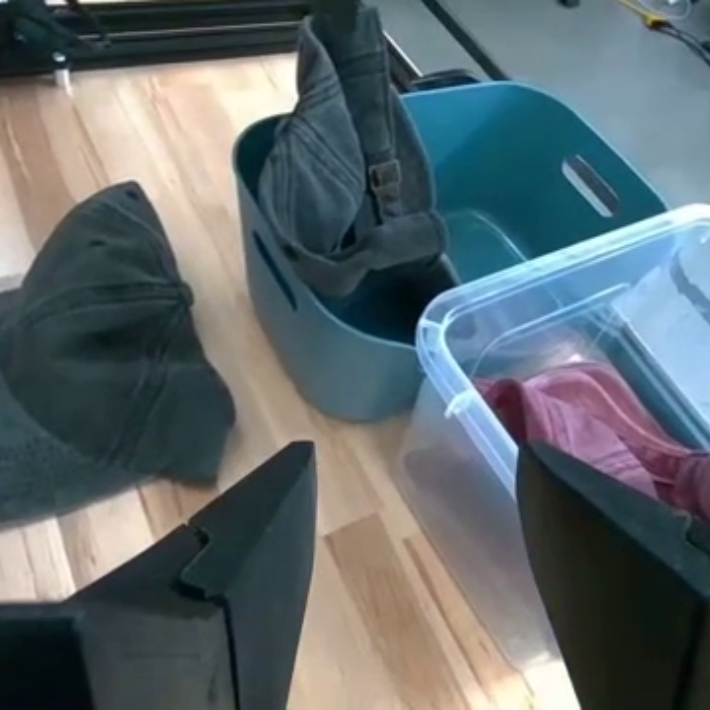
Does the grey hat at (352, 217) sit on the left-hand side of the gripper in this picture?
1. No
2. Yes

2

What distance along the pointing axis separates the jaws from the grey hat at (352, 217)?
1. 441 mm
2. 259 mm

2

